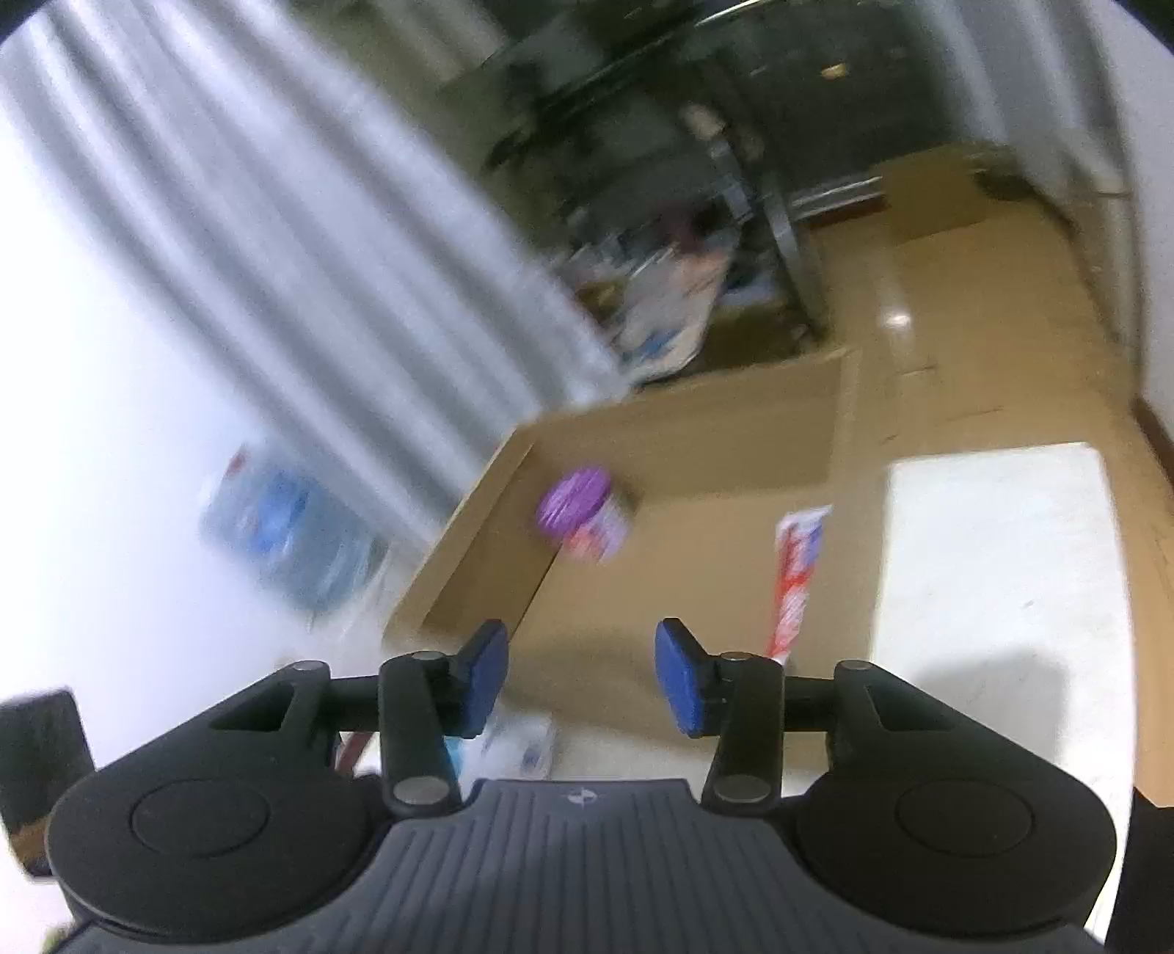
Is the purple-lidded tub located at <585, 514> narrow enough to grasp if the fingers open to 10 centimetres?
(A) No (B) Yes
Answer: (B) Yes
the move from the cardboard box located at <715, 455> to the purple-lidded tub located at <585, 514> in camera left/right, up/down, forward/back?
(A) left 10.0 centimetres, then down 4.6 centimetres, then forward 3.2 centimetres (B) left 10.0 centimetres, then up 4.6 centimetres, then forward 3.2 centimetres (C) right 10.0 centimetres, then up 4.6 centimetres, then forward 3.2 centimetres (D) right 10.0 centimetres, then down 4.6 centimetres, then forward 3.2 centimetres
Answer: (A) left 10.0 centimetres, then down 4.6 centimetres, then forward 3.2 centimetres
